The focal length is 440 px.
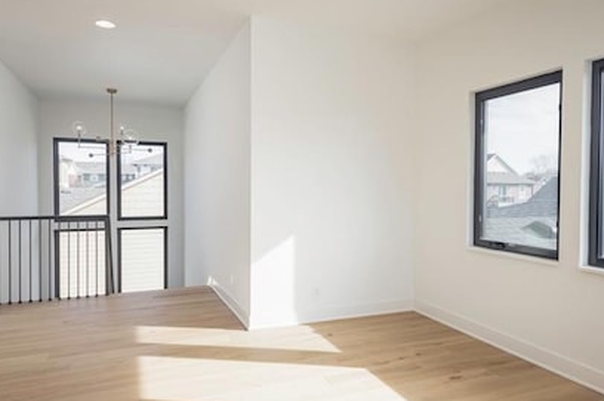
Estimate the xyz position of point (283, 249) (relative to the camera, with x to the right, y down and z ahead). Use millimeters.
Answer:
(-170, 466, 4249)

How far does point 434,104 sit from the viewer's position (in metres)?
4.40

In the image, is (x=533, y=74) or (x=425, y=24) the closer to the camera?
(x=533, y=74)

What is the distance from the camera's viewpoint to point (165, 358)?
344cm

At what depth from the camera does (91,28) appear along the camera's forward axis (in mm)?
4380

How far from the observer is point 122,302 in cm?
516

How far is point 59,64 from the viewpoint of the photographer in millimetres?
5691

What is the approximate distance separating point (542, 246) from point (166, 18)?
3767 millimetres

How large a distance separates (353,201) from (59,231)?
15.0ft

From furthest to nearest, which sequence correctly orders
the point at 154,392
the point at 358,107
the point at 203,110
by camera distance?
the point at 203,110
the point at 358,107
the point at 154,392

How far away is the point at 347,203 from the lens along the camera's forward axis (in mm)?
4484

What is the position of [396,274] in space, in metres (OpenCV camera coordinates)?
(1.01, 0.79, 4.68)

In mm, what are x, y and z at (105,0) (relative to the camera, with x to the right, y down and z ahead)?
(-1601, -1639, 3698)

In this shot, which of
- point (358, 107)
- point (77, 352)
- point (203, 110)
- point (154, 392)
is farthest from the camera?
point (203, 110)

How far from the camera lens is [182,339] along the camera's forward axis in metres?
3.87

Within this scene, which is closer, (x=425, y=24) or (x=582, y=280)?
(x=582, y=280)

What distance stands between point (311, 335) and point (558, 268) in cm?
208

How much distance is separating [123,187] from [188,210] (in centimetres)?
140

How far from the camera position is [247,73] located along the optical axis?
4.19 metres

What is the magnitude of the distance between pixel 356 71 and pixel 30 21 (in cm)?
308

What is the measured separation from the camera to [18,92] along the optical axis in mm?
6452

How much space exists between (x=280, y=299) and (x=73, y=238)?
17.4ft

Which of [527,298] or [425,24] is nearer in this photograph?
[527,298]
